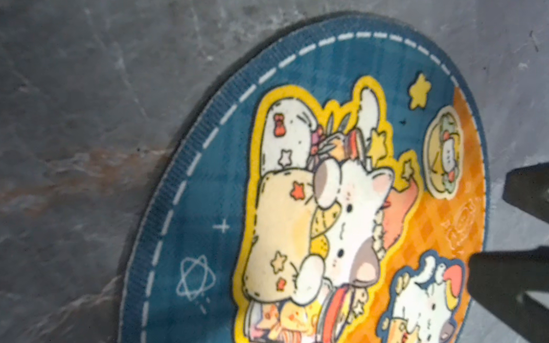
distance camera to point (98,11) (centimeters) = 7
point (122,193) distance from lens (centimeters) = 8
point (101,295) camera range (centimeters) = 8
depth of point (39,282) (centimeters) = 7
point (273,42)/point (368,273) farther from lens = point (368,273)
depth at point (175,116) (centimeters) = 9
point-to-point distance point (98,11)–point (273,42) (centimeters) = 5
